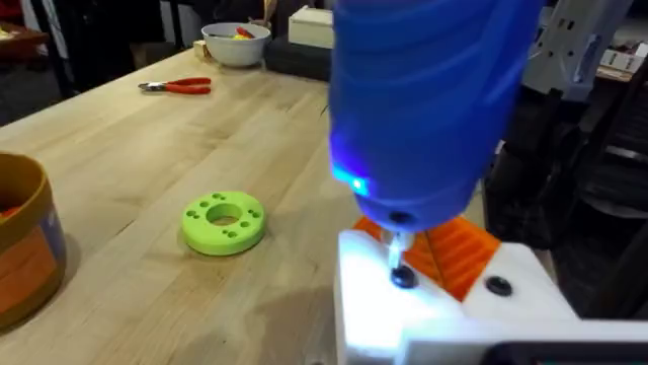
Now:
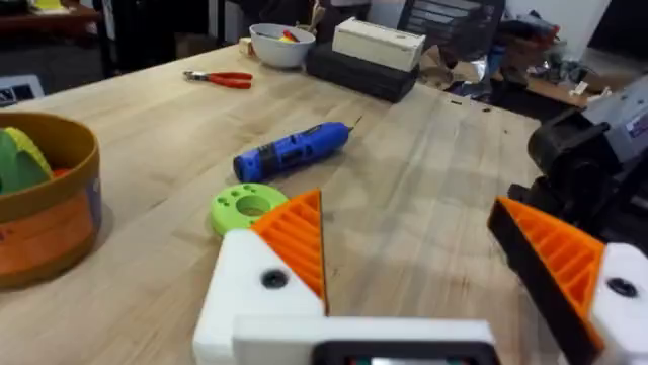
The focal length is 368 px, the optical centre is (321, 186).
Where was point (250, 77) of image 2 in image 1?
[208, 81]
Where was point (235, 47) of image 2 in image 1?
[190, 51]
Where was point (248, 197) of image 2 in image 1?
[218, 206]
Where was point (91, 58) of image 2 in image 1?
[46, 81]
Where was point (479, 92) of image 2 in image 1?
hidden
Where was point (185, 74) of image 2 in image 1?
[141, 87]
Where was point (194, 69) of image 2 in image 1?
[150, 80]
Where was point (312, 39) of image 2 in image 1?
[267, 33]
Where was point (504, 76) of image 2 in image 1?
hidden
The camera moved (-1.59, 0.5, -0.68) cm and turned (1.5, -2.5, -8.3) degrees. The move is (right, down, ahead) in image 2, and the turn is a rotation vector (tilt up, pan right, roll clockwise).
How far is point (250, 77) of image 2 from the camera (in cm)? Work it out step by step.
Same point in image 1: (208, 81)
Lens distortion: small
Corrected for the turn = (208, 81) rotated by (-1.5, 2.5, 8.3) degrees = (241, 79)
Shift in x = 241 - 250 = -9 px, too small to triangulate
Depth ~ 75.9 cm
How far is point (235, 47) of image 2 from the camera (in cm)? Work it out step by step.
Same point in image 1: (190, 51)
Lens distortion: small
Corrected for the turn = (190, 51) rotated by (-1.5, 2.5, 8.3) degrees = (229, 48)
Shift in x = 229 - 235 = -6 px, too small to triangulate
Depth ~ 95.1 cm
